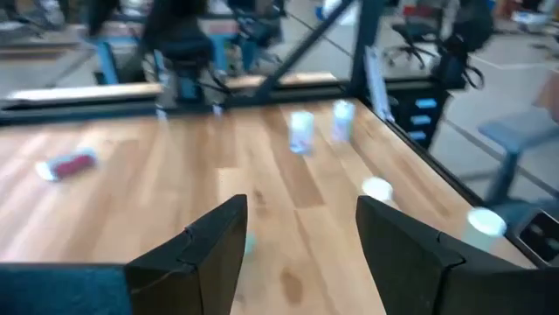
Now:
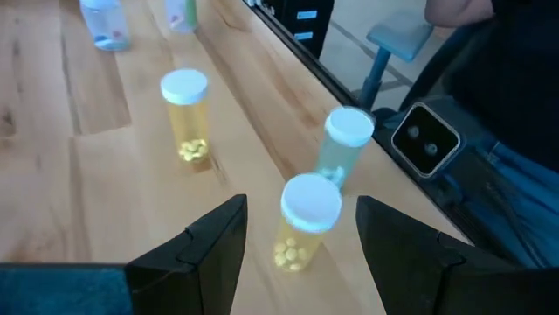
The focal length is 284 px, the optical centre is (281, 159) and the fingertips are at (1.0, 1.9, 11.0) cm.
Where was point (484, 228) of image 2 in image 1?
out of view
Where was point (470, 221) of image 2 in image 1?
out of view
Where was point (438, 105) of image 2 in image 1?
[551, 210]
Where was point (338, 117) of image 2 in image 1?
[476, 215]
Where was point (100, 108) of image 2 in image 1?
[303, 192]
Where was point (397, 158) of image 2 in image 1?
[524, 250]
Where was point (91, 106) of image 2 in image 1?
[298, 190]
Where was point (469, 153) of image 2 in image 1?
out of view
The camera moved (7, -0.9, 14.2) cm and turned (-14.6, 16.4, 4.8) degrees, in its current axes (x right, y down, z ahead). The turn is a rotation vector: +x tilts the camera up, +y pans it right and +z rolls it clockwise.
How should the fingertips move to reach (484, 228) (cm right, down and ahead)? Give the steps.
Match in image 1: out of view, so can't triangulate
Depth by eye: about 19.4 cm
Right of the camera: about 14.1 cm
Down from the camera: about 4.8 cm
Offset = (right, down, depth) - fingertips = (14.1, 4.8, 19.4) - (1.0, 1.9, 11.0) = (13.1, 2.9, 8.4) cm
Would closing now pinch that exact spot? no
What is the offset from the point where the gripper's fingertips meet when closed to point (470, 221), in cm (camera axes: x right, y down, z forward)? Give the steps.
Match in image 1: out of view, so can't triangulate
Depth by eye: about 19.9 cm
Right of the camera: about 13.4 cm
Down from the camera: about 4.4 cm
Offset = (right, down, depth) - fingertips = (13.4, 4.4, 19.9) - (1.0, 1.9, 11.0) = (12.4, 2.5, 8.9) cm
Would closing now pinch that exact spot? no
